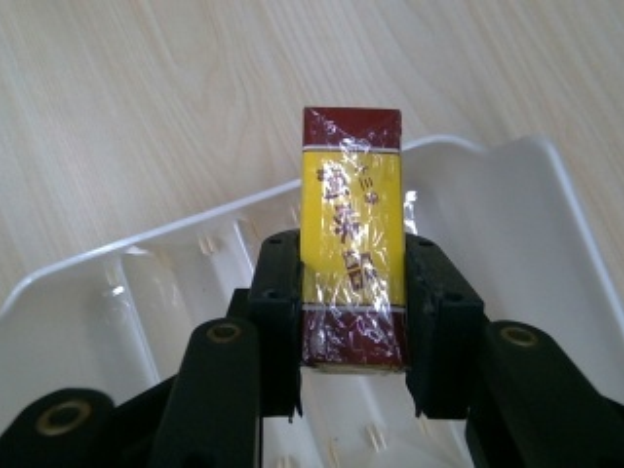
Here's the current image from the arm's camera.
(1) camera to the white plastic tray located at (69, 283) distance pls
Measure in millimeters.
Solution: 200 millimeters
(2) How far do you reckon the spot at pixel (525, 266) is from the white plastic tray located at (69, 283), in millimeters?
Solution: 212 millimeters
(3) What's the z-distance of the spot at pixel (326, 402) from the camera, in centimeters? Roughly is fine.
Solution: 23 centimeters
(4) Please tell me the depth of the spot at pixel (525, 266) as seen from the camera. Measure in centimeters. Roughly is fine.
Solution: 19 centimeters
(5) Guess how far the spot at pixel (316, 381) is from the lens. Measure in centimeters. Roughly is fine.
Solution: 23 centimeters
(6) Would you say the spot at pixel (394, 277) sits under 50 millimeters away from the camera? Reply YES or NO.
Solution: NO
